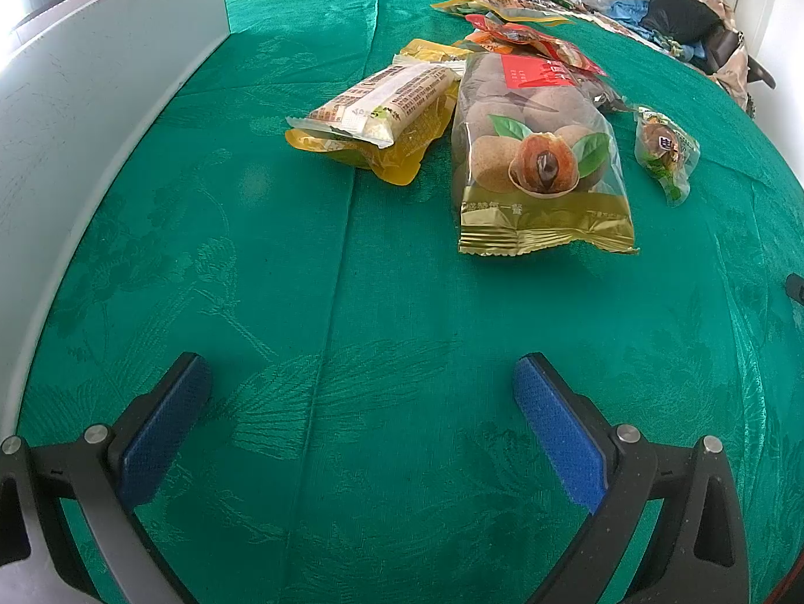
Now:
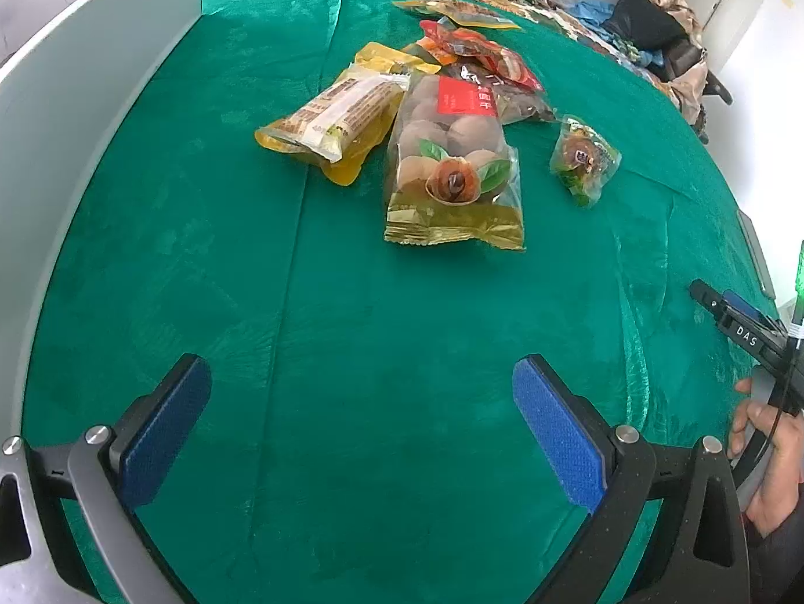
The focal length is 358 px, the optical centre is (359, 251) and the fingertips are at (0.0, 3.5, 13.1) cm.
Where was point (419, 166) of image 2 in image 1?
[497, 147]
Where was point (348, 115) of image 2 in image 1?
[398, 96]
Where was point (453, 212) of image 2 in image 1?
[546, 208]
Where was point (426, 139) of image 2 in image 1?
[500, 114]
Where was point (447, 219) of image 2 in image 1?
[539, 217]
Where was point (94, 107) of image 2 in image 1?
[105, 118]
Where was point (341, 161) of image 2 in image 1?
[394, 153]
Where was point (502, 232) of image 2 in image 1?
[608, 231]
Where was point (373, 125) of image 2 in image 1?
[430, 116]
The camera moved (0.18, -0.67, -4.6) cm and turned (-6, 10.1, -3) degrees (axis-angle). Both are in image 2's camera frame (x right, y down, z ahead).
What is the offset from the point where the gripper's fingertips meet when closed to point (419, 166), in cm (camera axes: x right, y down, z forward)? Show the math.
Match in image 1: (497, 147)
Lens distortion: small
Corrected for the turn = (497, 147) rotated by (6, -10.1, 3) degrees = (438, 117)
Disparity in y = 117 - 166 = -49 px
Pixels from centre = 117 - 251 = -134 px
Depth = (focal length * move down - pixels from centre * move ahead) / disparity = (358 * (-0.67) - (-134) * (-4.6)) / (-49) = (-239.86 - 616.4) / (-49) = -856.26 / (-49) = 17.5 cm
Right of the camera: about 3.0 cm
Down from the camera: about -4.3 cm
From the fingertips = (right, down, depth) - fingertips = (3.0, -4.3, 17.5) - (0.0, 3.5, 13.1) = (3.0, -7.8, 4.4) cm
Would the fingertips close on that exact spot? no
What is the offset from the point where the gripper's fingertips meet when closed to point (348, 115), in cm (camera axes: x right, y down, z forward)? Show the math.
Match in image 1: (398, 96)
Lens distortion: small
Corrected for the turn = (398, 96) rotated by (6, -10.1, 3) degrees = (345, 51)
Disparity in y = 51 - 115 = -64 px
Pixels from centre = 51 - 251 = -200 px
Depth = (focal length * move down - pixels from centre * move ahead) / disparity = (358 * (-0.67) - (-200) * (-4.6)) / (-64) = (-239.86 - 920) / (-64) = -1159.86 / (-64) = 18.1 cm
Right of the camera: about -0.6 cm
Down from the camera: about -7.3 cm
From the fingertips = (right, down, depth) - fingertips = (-0.6, -7.3, 18.1) - (0.0, 3.5, 13.1) = (-0.6, -10.8, 5.0) cm
Would the fingertips close on that exact spot? no
